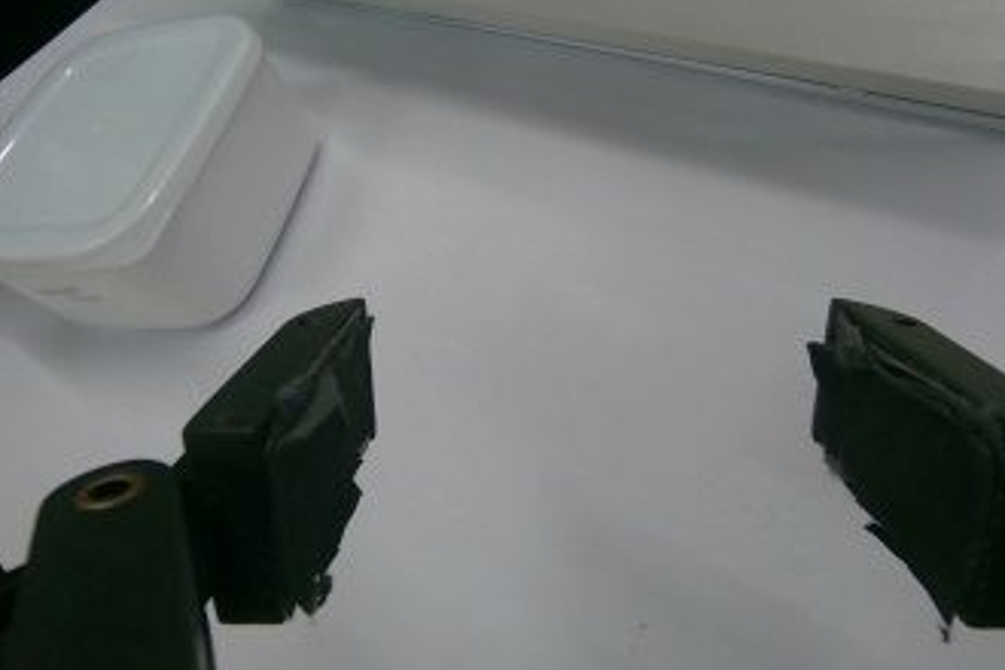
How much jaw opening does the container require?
~11.9 cm

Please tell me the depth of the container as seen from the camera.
~24.1 cm

